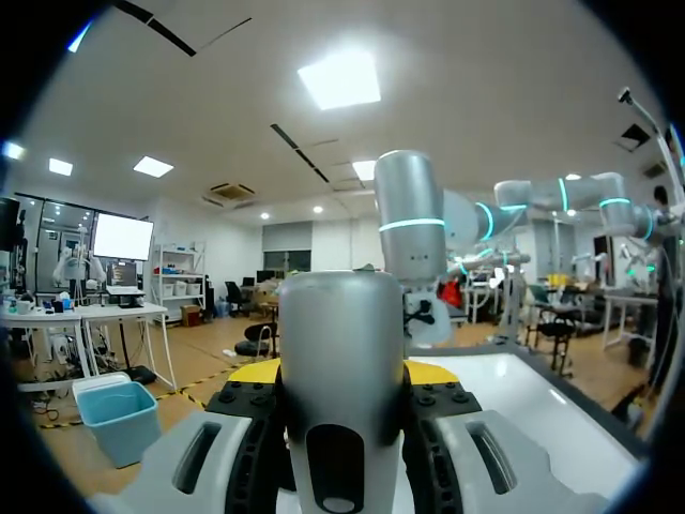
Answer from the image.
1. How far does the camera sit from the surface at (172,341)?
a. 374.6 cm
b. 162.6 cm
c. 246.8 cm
c
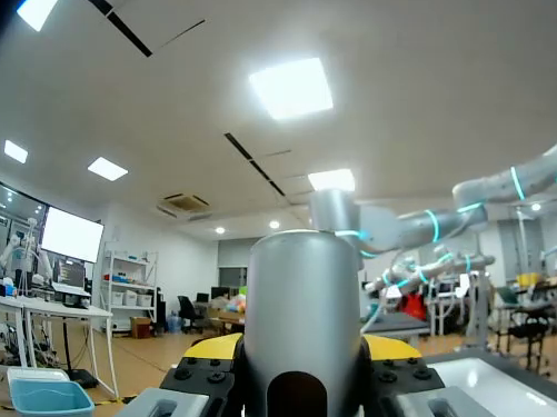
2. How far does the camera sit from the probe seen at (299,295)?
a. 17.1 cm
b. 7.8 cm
b
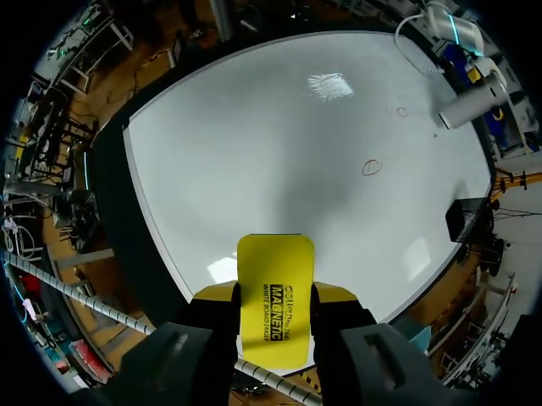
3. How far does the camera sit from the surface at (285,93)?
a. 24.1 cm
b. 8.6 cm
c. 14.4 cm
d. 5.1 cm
a
